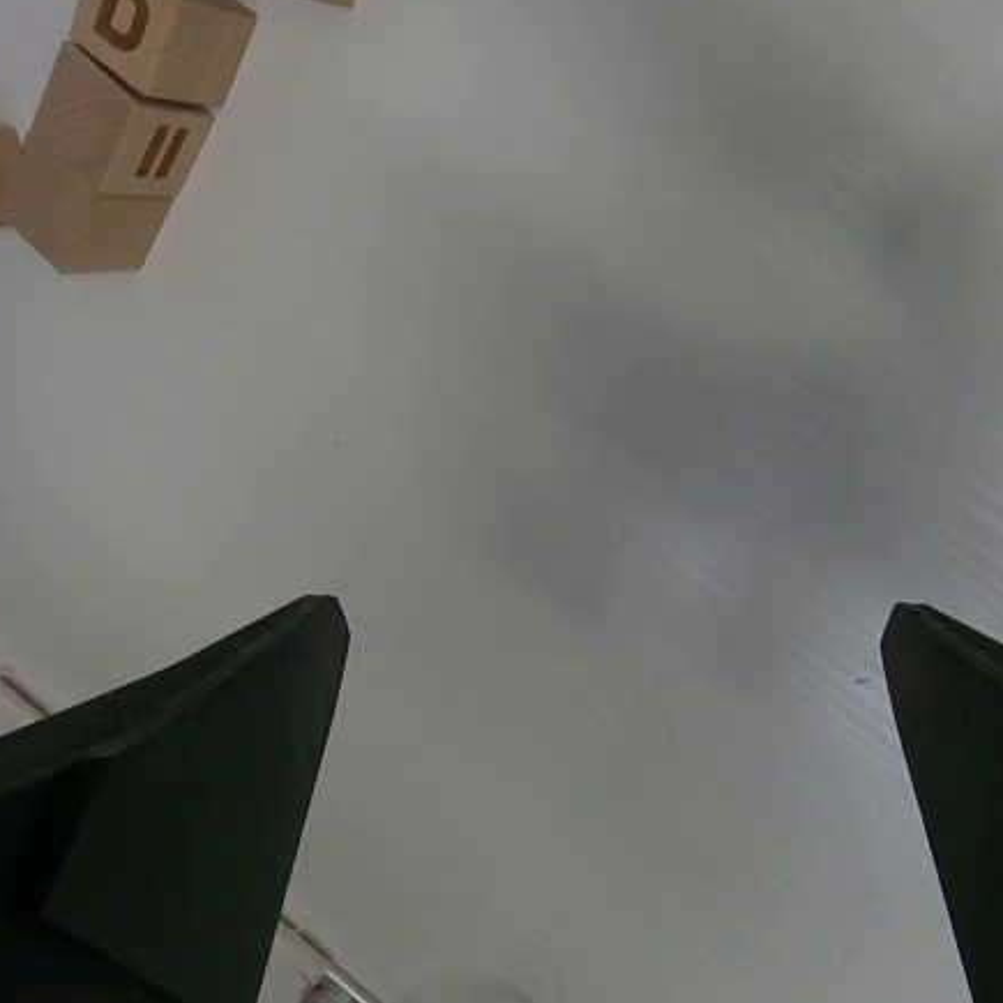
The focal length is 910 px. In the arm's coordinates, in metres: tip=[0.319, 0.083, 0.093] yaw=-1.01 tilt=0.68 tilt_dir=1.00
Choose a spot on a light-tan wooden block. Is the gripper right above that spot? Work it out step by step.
Light-tan wooden block: at (153, 19)
Where the gripper would land: (739, 480)
Offset right in the image: about -0.154 m
Offset up in the image: about 0.121 m
Image right, in the arm's axes = (cos(yaw), sin(yaw)) = (cos(-1.01), sin(-1.01)) = (0.532, -0.847)
Image up, in the arm's axes = (-sin(yaw), cos(yaw)) = (0.847, 0.532)
Move = offset right * image right + offset up * image up = -0.154 * (0.532, -0.847) + 0.121 * (0.847, 0.532) = (0.021, 0.195) m
Goal = tip + move = (0.319, 0.083) + (0.021, 0.195) = (0.340, 0.278) m
Distance to move = sqrt(0.021^2 + 0.195^2) = 0.196 m
Lined up (within 0.02 m)? 0.196 >= 0.02, so no
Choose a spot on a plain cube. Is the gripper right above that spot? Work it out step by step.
Plain cube: at (123, 141)
Where the gripper would land: (739, 480)
Offset right in the image: about -0.171 m
Offset up in the image: about 0.092 m
Image right, in the arm's axes = (cos(yaw), sin(yaw)) = (cos(-1.01), sin(-1.01)) = (0.532, -0.847)
Image up, in the arm's axes = (-sin(yaw), cos(yaw)) = (0.847, 0.532)
Move = offset right * image right + offset up * image up = -0.171 * (0.532, -0.847) + 0.092 * (0.847, 0.532) = (-0.013, 0.194) m
Goal = tip + move = (0.319, 0.083) + (-0.013, 0.194) = (0.306, 0.277) m
Distance to move = sqrt((-0.013)^2 + 0.194^2) = 0.194 m
Lined up (within 0.02 m)? 0.194 >= 0.02, so no
